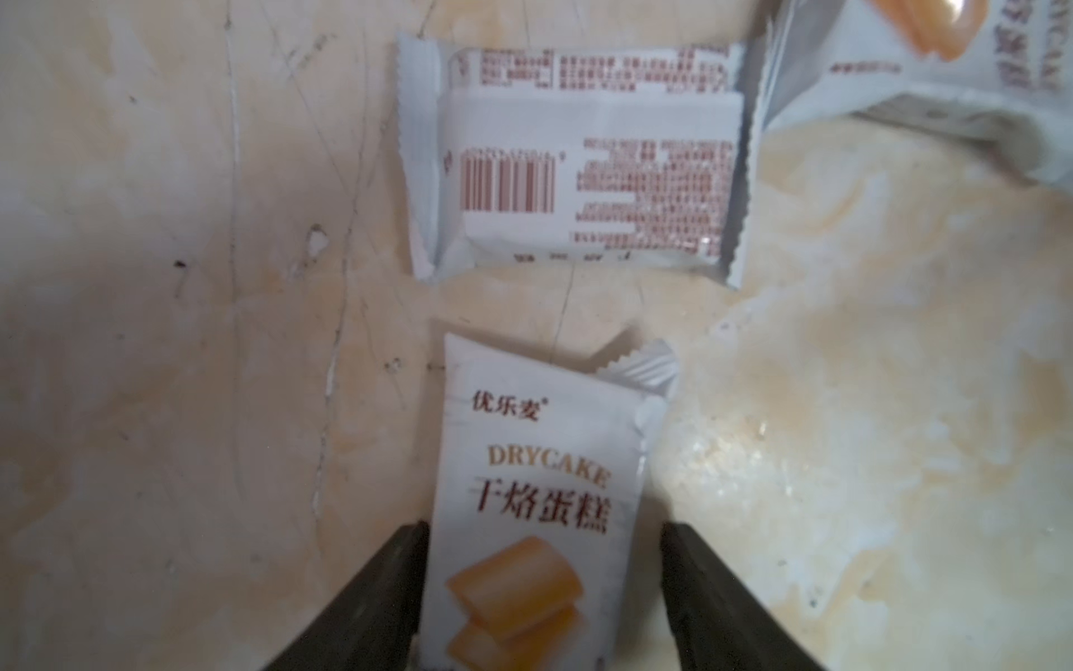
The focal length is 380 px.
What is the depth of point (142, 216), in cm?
9.7
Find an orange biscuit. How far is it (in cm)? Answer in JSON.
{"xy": [534, 464], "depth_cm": 8.0}
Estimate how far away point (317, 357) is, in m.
0.097
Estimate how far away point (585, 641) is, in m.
0.080
